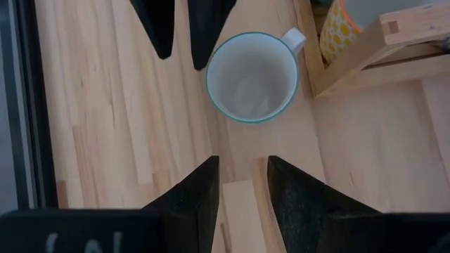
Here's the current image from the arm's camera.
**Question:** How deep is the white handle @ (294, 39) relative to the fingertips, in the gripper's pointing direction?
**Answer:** 5.3 inches

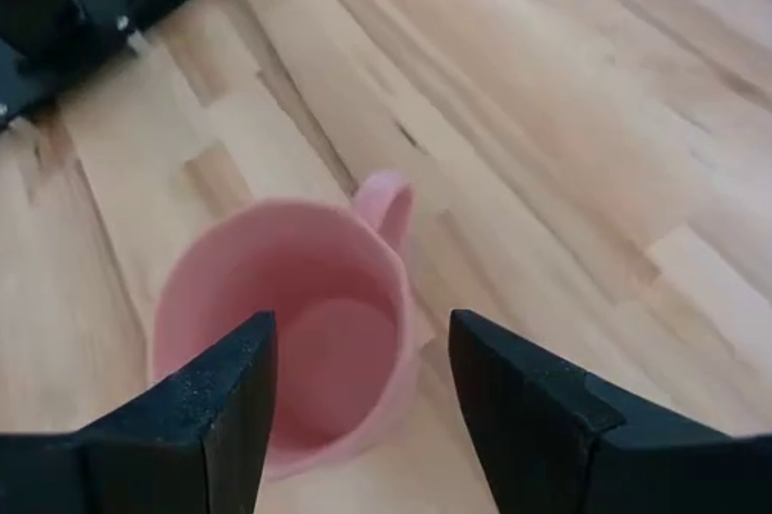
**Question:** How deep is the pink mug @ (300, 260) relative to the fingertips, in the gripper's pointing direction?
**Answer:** 3.7 inches

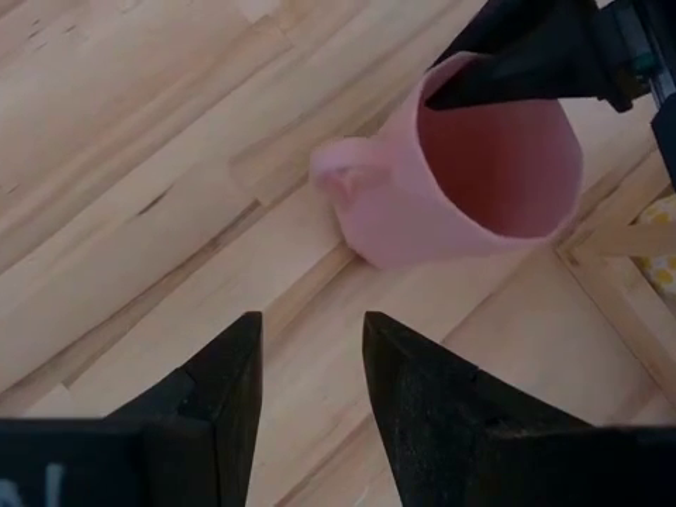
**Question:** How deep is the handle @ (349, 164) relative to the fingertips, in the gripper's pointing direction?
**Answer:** 4.1 inches

